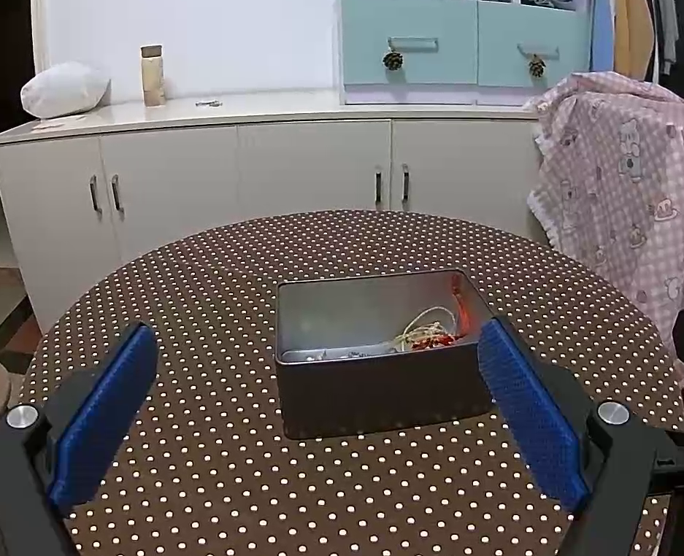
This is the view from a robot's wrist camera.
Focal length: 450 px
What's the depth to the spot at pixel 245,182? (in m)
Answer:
1.081 m
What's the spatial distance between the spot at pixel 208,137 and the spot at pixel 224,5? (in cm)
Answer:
59.1 cm
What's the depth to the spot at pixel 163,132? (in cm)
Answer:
100.6 cm
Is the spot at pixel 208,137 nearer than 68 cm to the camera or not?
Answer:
no
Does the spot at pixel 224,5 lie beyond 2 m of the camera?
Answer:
no
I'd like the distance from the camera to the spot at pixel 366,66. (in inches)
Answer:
41.4 in
